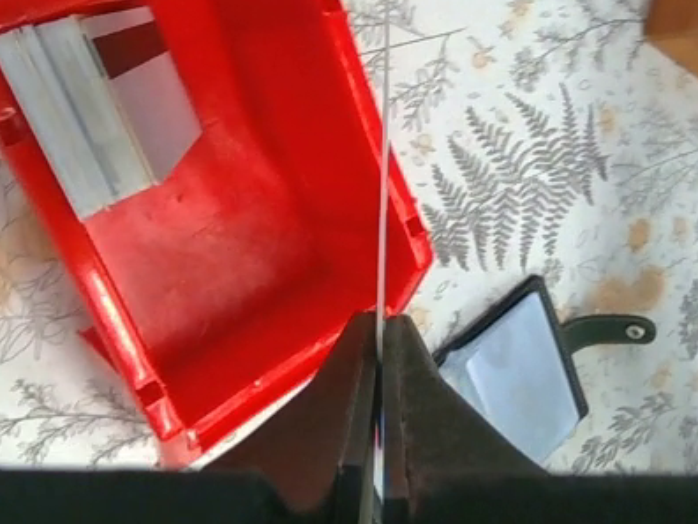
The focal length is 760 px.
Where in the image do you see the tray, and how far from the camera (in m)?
(224, 235), 0.330 m

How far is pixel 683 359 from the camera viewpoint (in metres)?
0.528

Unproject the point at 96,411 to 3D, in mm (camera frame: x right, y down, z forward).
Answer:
(-102, 60, 315)

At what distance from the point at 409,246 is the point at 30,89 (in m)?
0.143

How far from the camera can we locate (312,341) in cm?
31.6

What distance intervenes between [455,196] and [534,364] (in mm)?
112

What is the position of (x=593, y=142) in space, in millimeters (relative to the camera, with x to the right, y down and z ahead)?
(148, -73, 449)

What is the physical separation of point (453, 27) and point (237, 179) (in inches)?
5.64

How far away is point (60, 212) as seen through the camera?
0.219 meters

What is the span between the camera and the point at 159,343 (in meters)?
0.321

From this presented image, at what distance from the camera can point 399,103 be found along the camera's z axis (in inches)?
14.64

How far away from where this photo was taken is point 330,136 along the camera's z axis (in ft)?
0.972

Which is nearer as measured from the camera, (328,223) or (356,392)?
(356,392)

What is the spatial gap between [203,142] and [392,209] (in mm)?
89

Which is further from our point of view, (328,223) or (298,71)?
(328,223)

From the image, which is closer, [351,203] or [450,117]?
[351,203]

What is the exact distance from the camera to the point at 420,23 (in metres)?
0.371

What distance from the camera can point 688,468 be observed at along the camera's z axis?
549mm
